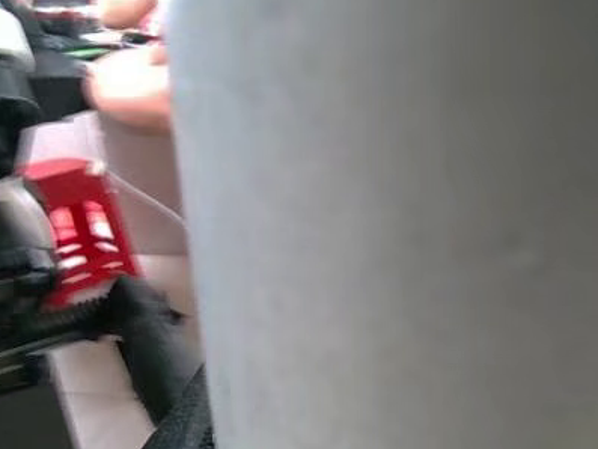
<question>Depth of the leg at (472, 267) from the viewer? Round it.</question>
<answer>Maybe 5 centimeters.</answer>
<question>So how far away from us is point (348, 256) in this picture? Round it.</question>
<answer>Roughly 5 centimeters from the viewpoint.</answer>
<question>please estimate depth for point (335, 277)
Round it.</question>
<answer>Looks like 5 centimeters.</answer>
<question>How far is point (172, 56) from point (354, 375)? Round it.</question>
<answer>Roughly 3 centimeters in a straight line.</answer>
